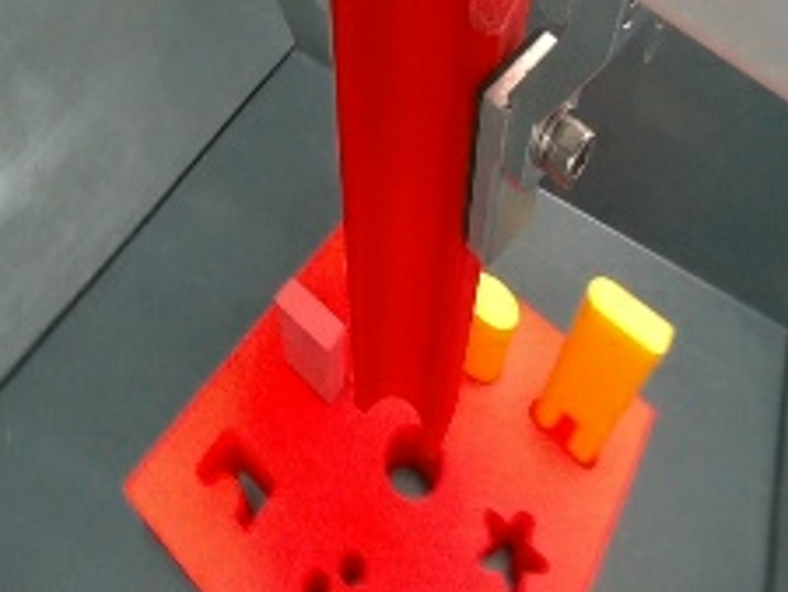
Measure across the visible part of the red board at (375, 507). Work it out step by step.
Actual span ~ 27.3 cm
Opposite edges: (138, 507), (618, 507)
Span in the image = 618 - 138 = 480 px
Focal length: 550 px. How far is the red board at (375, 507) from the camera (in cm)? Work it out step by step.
Depth = focal length * actual span / span in the image = 550 * 27.3 / 480 = 31.3 cm
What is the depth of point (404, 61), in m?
0.138
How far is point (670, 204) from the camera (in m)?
0.452
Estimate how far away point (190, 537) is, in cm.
29.4
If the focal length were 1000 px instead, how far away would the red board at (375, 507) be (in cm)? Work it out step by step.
Depth = focal length * actual span / span in the image = 1000 * 27.3 / 480 = 56.9 cm
